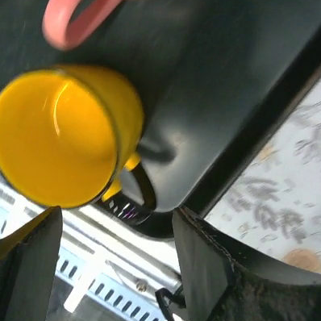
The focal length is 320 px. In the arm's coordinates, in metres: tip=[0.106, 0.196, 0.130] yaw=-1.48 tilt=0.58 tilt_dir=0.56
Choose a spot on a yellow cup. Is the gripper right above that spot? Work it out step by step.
Yellow cup: at (60, 133)
Where the gripper would land: (162, 143)
Gap right in the image ≈ -0.083 m
Gap up in the image ≈ 0.008 m
Image right, in the arm's axes = (cos(yaw), sin(yaw)) = (cos(-1.48), sin(-1.48)) = (0.091, -0.996)
Image up, in the arm's axes = (-sin(yaw), cos(yaw)) = (0.996, 0.091)
Move = gap right · image right + gap up · image up = -0.083 · (0.091, -0.996) + 0.008 · (0.996, 0.091) = (0.000, 0.083) m
Target = tip + move = (0.106, 0.196) + (0.000, 0.083) = (0.106, 0.279) m
Length of the move = √(0.000² + 0.083²) = 0.083 m
Lined up (within 0.02 m)? 0.083 ≥ 0.02, so no
